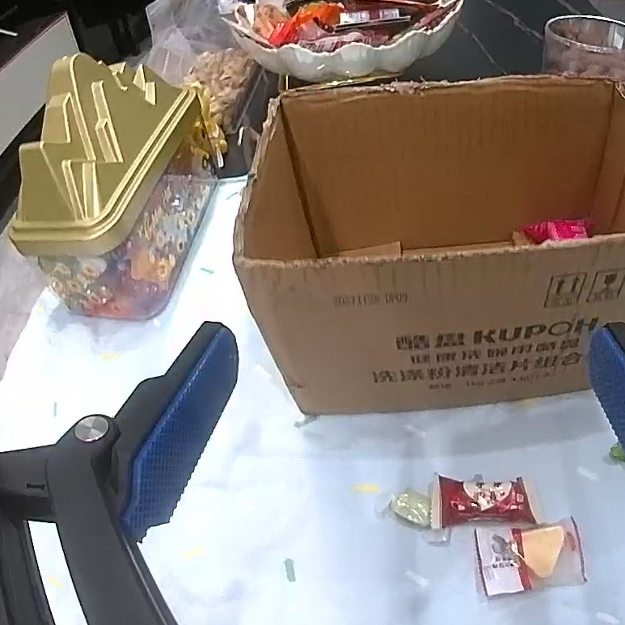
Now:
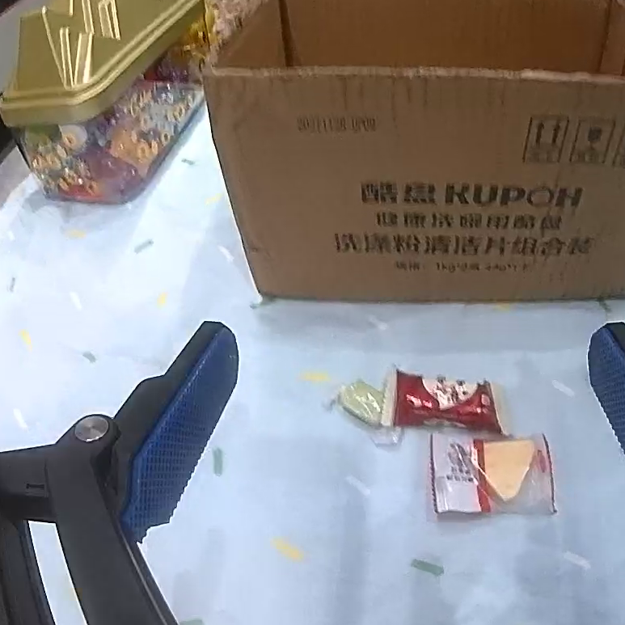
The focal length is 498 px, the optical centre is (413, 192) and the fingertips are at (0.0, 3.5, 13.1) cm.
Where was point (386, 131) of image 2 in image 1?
[417, 300]
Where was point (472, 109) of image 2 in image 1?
[497, 277]
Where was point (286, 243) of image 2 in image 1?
[326, 380]
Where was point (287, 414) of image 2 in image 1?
[345, 522]
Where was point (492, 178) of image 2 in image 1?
[516, 322]
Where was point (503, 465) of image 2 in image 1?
[539, 549]
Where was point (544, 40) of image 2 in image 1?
[548, 141]
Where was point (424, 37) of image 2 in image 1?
[432, 147]
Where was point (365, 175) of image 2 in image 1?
[399, 332]
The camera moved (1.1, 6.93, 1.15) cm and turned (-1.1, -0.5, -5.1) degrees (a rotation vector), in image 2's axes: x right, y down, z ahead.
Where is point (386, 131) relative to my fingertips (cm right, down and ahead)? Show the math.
Match in image 1: (417, 300)
Lens distortion: small
With the camera's turn undone = (417, 300) rotated by (1.1, 0.5, 5.1) degrees = (412, 290)
Parallax in y = 290 - 131 = 159 px
Pixels from centre = 290 - 192 = 98 px
Depth = (focal length × move down - pixels from centre × move ahead) / parallax = (498 × 6.93 - 98 × 1.15) / 159 = (3451.14 - 112.7) / 159 = 3338.44 / 159 = 21.0 cm
Right of the camera = (x - centre x) × depth / focal length = (386 - 413) × 21.0 / 498 = -1.1 cm
Down from the camera = (y - centre y) × depth / focal length = (131 - 192) × 21.0 / 498 = -2.6 cm
Offset = (right, down, depth) - fingertips = (-1.1, -2.6, 21.0) - (0.0, 3.5, 13.1) = (-1.1, -6.1, 7.9) cm
Between the fingers? no
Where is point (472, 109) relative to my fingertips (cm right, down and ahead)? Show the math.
Match in image 1: (497, 277)
Lens distortion: small
With the camera's turn undone = (497, 277) rotated by (1.1, 0.5, 5.1) degrees = (494, 275)
Parallax in y = 275 - 109 = 166 px
Pixels from centre = 275 - 192 = 83 px
Depth = (focal length × move down - pixels from centre × move ahead) / parallax = (498 × 6.93 - 83 × 1.15) / 166 = (3451.14 - 95.45) / 166 = 3355.69 / 166 = 20.2 cm
Right of the camera = (x - centre x) × depth / focal length = (472 - 413) × 20.2 / 498 = 2.4 cm
Down from the camera = (y - centre y) × depth / focal length = (109 - 192) × 20.2 / 498 = -3.4 cm
Offset = (right, down, depth) - fingertips = (2.4, -3.4, 20.2) - (0.0, 3.5, 13.1) = (2.4, -6.9, 7.1) cm
Between the fingers? no
